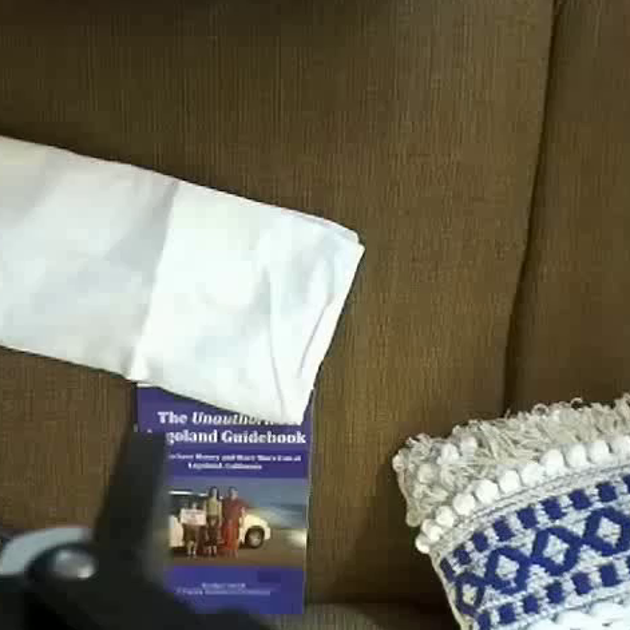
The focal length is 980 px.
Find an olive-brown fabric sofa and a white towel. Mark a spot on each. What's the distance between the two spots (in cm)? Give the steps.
Olive-brown fabric sofa: pixel (427, 142), depth ≈ 78.6 cm
White towel: pixel (66, 249), depth ≈ 81.1 cm
Difference across the image ≈ 30.5 cm
Depth difference = 81.1 - 78.6 = 2.5 cm
Straight-line distance = √(difference across the image² + depth difference²) = √(30.5² + 2.5²) = 30.6 cm
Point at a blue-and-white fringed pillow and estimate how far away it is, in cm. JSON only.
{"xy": [573, 542], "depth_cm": 76.1}
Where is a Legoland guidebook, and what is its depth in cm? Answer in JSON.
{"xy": [240, 514], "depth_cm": 89.5}
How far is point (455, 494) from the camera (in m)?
0.813
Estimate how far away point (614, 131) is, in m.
0.790
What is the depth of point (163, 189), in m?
0.788
